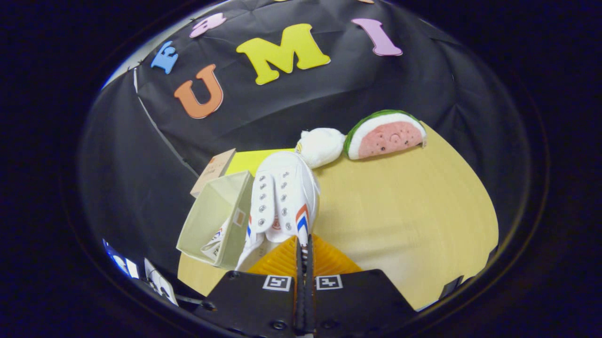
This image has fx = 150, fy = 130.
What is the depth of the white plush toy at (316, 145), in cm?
52.1
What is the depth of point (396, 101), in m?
0.601
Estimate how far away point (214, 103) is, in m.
0.594
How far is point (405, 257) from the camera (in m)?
0.214
